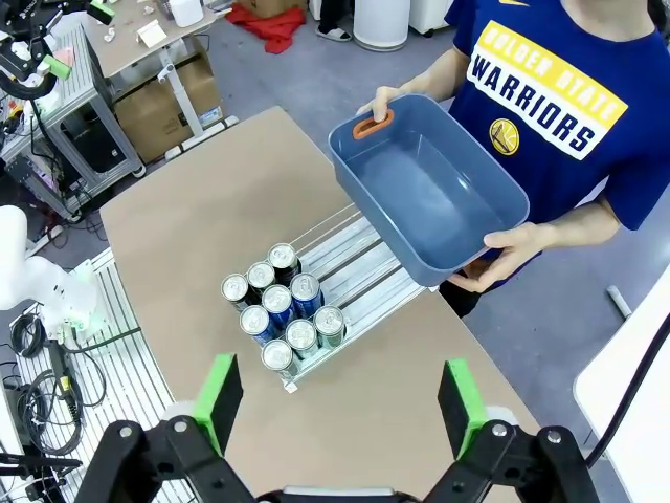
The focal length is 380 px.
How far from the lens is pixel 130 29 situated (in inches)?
58.10

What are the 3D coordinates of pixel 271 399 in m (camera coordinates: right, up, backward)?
(-0.123, -0.276, -0.708)

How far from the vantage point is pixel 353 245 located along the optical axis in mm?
831

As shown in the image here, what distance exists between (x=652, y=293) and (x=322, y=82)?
2.146m

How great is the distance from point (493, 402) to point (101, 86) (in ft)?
7.008

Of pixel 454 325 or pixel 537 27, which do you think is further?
pixel 454 325

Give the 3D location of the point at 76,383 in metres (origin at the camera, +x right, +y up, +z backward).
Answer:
(-0.716, -0.341, -0.842)

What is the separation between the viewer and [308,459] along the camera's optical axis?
658 mm

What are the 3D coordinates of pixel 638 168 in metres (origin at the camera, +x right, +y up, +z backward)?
(0.456, 0.138, -0.419)

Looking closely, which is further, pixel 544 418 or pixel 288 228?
pixel 544 418

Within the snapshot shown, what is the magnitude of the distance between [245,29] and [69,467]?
3.028 metres

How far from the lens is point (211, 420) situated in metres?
0.103

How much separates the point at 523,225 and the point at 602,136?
18.3cm

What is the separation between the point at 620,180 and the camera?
46.7 centimetres

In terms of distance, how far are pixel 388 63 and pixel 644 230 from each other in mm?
2020

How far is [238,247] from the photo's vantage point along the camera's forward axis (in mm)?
844

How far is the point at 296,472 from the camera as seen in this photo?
0.649 metres

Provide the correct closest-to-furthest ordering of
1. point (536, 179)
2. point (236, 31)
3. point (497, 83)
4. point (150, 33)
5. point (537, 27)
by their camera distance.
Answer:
1. point (537, 27)
2. point (497, 83)
3. point (536, 179)
4. point (150, 33)
5. point (236, 31)

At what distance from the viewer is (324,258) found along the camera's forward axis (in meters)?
0.821

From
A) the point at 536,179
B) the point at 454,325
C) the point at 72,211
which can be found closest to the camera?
the point at 536,179

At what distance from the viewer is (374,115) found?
1.851 ft

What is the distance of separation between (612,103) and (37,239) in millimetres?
2673

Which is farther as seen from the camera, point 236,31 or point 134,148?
point 236,31
